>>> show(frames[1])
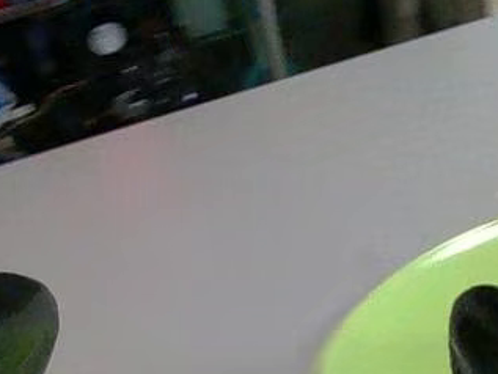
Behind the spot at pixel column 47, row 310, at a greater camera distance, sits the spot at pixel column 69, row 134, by 862 millimetres.
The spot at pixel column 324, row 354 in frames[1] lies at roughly 274 millimetres from the camera.
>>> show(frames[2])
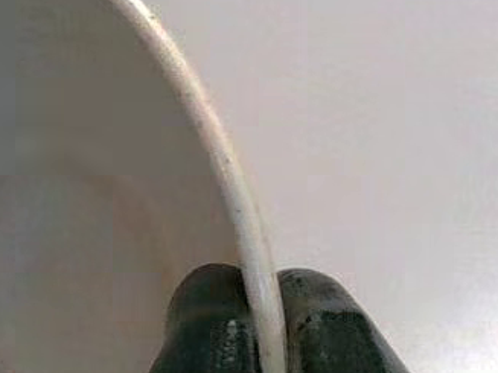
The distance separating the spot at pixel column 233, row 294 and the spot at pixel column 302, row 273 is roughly 12 millimetres.
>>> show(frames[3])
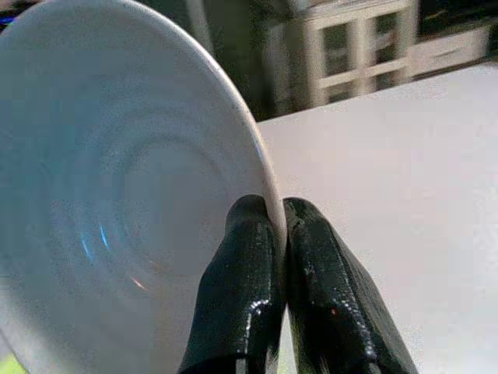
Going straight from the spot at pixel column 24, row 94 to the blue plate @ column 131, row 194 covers 57 millimetres.
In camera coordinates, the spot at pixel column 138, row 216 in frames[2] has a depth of 127 millimetres.
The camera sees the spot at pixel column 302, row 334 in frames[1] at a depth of 310 millimetres.
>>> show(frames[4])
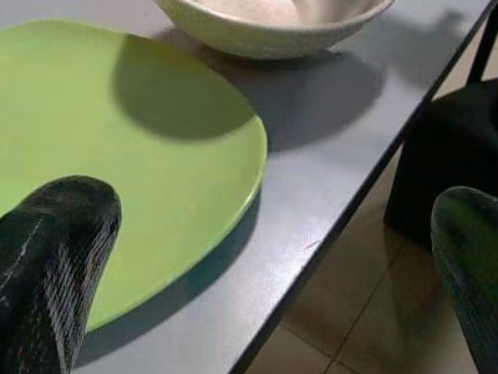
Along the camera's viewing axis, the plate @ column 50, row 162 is 247 millimetres out.
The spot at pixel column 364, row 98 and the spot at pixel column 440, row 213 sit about 187 millimetres from each other.
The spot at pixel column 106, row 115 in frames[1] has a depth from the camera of 1036 millimetres.
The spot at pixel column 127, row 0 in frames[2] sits 76 millimetres from the camera.
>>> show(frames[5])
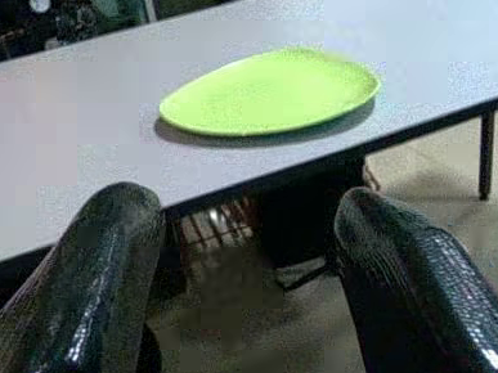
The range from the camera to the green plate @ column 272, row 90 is 539 millimetres.
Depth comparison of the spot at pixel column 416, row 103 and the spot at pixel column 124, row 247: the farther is the spot at pixel column 416, row 103.
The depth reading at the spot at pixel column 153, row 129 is 504 millimetres.
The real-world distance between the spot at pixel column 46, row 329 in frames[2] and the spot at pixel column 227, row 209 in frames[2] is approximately 87 millimetres.
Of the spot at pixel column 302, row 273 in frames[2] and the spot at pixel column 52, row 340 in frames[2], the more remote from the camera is the spot at pixel column 52, row 340 in frames[2].
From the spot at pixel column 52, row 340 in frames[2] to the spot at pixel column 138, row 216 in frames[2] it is 41 millimetres.
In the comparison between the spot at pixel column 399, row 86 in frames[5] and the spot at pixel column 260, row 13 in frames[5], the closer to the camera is the spot at pixel column 399, row 86 in frames[5].
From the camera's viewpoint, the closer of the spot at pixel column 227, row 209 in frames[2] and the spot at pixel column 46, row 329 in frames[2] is the spot at pixel column 227, row 209 in frames[2].
